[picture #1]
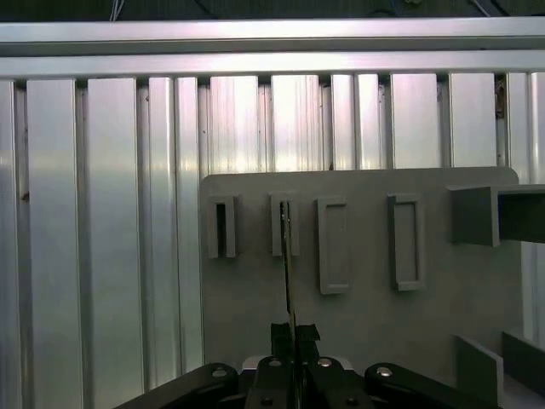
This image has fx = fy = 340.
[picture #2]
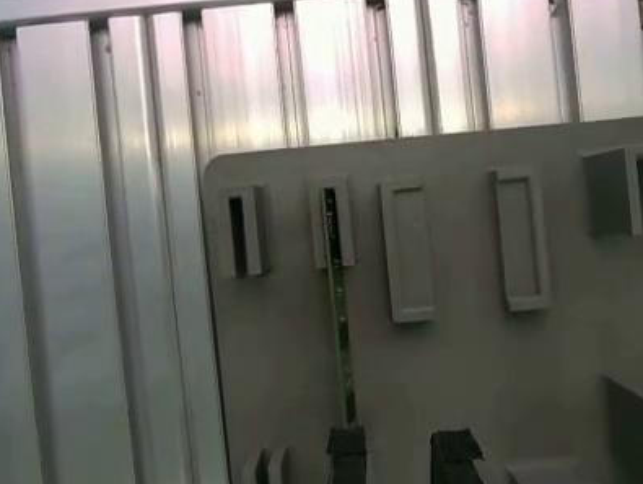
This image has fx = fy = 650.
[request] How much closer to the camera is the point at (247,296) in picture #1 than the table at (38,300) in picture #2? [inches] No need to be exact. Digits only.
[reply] 3
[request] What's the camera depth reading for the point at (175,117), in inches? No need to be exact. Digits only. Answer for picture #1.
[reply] 9
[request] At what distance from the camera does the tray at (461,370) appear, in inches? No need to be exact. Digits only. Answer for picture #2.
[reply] 11
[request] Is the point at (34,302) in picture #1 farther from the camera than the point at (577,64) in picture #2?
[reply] nope
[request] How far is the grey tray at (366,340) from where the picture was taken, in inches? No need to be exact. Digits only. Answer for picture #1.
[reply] 8
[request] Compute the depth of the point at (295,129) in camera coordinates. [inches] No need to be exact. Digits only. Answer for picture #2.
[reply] 11
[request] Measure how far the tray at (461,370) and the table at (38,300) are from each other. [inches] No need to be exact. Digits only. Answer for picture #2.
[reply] 7
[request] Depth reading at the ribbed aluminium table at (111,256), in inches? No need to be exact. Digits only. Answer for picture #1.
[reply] 9
